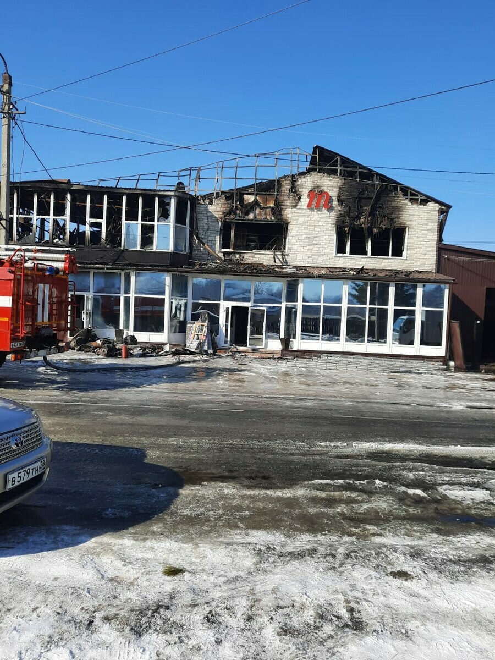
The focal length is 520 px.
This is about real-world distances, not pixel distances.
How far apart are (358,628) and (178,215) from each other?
23132mm

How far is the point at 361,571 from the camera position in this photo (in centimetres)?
400

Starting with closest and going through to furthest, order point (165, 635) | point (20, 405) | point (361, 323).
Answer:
1. point (165, 635)
2. point (20, 405)
3. point (361, 323)

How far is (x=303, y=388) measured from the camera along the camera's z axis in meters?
14.9

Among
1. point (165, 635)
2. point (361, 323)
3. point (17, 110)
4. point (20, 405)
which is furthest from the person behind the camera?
point (361, 323)

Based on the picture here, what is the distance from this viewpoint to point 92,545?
14.1 ft

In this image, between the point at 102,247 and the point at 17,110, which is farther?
the point at 102,247

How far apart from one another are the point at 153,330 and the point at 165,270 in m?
2.89

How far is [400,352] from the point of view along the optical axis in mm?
23750

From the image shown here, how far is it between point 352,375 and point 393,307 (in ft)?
21.3

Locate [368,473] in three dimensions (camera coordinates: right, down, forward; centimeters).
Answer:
(151, 180, 648)

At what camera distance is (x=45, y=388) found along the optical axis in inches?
512

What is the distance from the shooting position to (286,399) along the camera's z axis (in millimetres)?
12656

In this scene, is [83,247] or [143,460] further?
[83,247]

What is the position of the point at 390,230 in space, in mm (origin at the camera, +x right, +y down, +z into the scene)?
(7046, -4901, 25625)

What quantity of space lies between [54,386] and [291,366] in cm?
978

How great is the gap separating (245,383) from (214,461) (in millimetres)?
8498

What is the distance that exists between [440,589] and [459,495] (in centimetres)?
227

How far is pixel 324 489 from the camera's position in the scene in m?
5.84

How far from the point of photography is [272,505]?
534 cm

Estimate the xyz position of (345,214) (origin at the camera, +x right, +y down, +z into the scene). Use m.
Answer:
(4.80, -5.67, 25.55)

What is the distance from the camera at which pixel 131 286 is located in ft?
79.9
